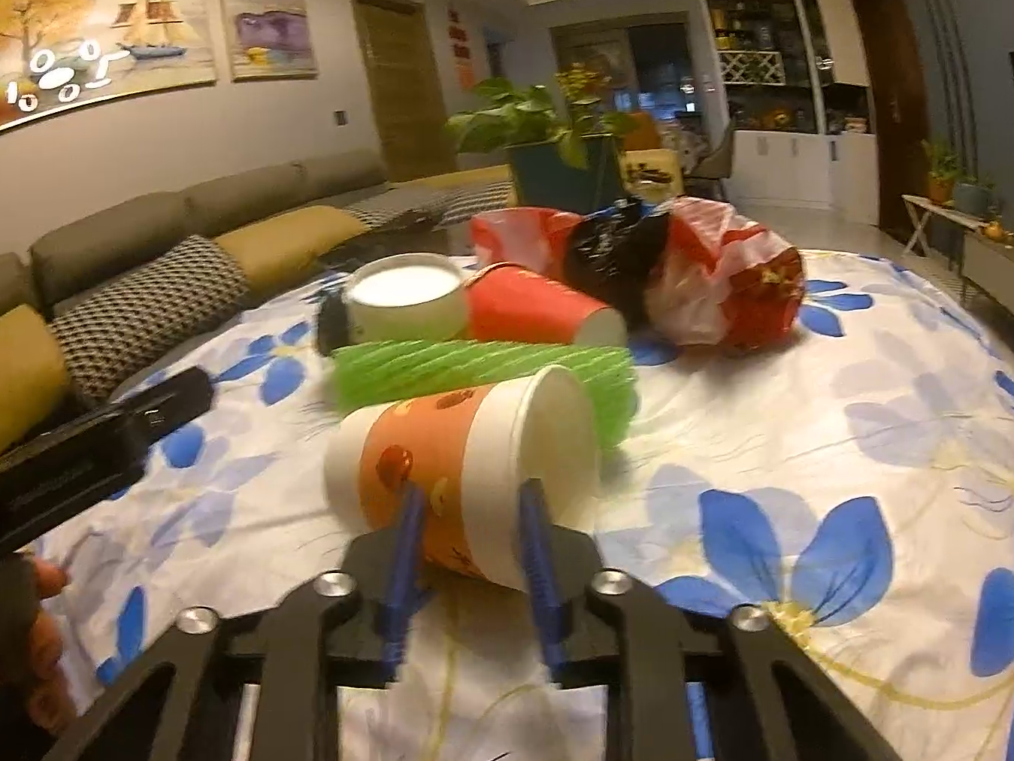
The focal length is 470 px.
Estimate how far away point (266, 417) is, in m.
0.296
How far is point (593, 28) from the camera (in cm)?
381.8
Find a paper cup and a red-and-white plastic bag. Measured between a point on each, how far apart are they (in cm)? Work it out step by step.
Paper cup: at (470, 447), depth ~ 11.5 cm
Red-and-white plastic bag: at (729, 280), depth ~ 20.4 cm
Gap across the image ~ 14.7 cm
Depth gap = 20.4 - 11.5 = 8.9 cm
Straight-line distance = sqrt(gap across the image**2 + depth gap**2) = sqrt(14.7**2 + 8.9**2) = 17.2 cm
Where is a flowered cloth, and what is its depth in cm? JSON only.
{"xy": [863, 481], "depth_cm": 12.1}
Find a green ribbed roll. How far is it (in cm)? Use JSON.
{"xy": [395, 369], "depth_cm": 17.0}
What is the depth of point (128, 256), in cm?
125.0
